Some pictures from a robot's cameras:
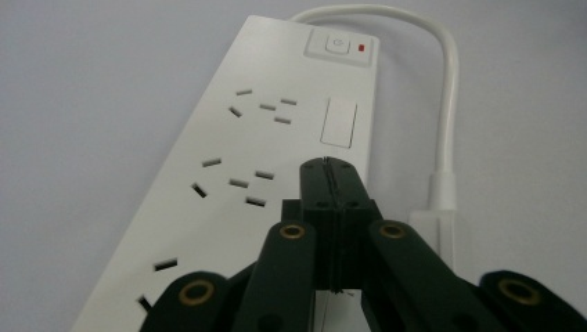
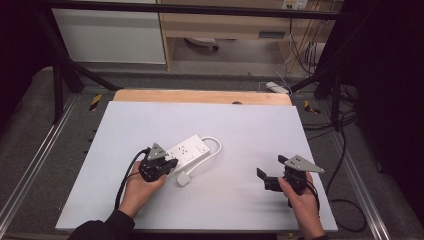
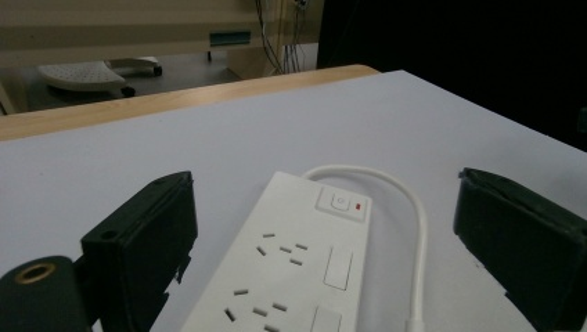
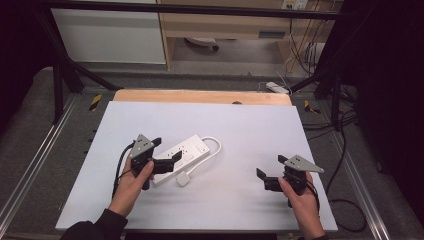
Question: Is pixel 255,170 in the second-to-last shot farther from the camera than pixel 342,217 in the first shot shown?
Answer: yes

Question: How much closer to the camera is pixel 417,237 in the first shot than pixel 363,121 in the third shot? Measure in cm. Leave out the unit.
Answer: 33.8

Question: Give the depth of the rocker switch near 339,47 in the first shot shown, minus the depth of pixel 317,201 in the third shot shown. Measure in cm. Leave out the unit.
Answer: -6.2

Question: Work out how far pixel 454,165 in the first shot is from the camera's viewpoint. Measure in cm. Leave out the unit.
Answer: 16.3

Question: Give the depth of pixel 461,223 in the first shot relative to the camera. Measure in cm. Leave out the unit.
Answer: 10.4

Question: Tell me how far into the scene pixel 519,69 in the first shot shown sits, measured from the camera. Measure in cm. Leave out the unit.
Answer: 21.2

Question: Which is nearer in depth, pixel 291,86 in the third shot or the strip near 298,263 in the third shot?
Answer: strip near 298,263 in the third shot

